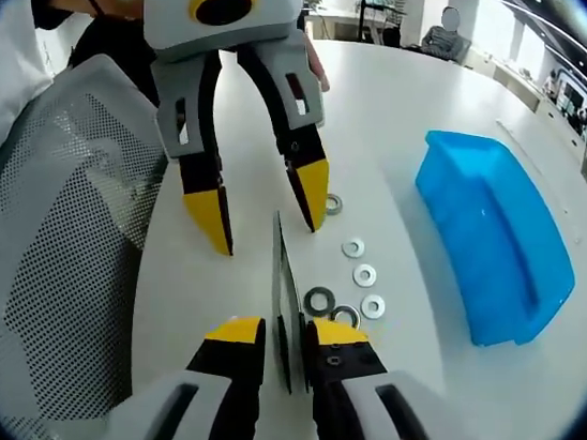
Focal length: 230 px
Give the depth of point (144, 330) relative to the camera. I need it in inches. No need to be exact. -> 5 in
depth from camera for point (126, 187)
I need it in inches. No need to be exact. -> 7 in
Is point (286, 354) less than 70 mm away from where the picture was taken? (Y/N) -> N
